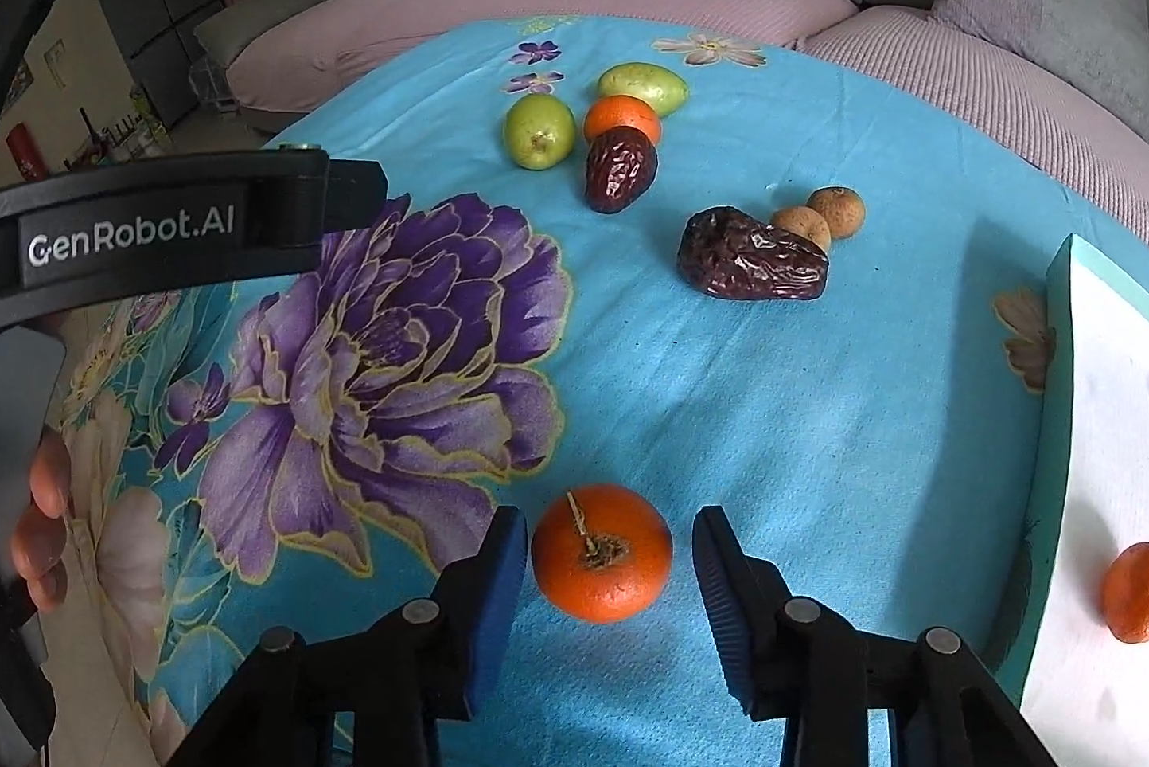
the tangerine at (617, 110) is the destination; in depth from the camera, the orange at (600, 545) goes farther
Considering only the image's vertical axis, the way the dark date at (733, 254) lies from the orange at (600, 545) is up.
Considering only the image's vertical axis, the way the orange at (600, 545) lies from the tangerine is down.
